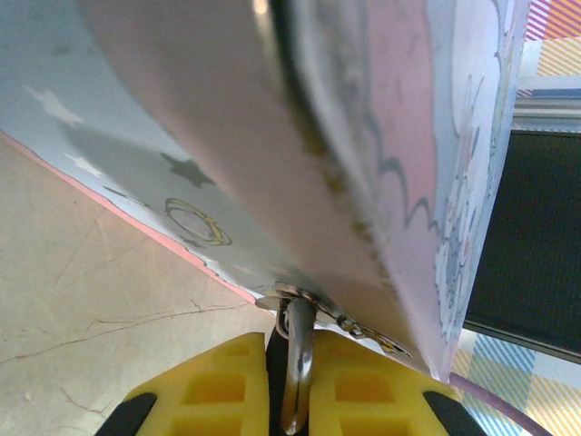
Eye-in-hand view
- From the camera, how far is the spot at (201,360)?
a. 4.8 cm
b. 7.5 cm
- b
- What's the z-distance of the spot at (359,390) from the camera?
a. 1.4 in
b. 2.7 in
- b
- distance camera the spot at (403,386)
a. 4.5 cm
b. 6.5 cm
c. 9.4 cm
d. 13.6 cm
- b
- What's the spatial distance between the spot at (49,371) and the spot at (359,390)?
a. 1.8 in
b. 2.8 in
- b
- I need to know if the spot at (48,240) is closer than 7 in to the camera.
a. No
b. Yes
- b
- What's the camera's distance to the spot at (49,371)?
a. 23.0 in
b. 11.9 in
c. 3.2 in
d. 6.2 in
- c
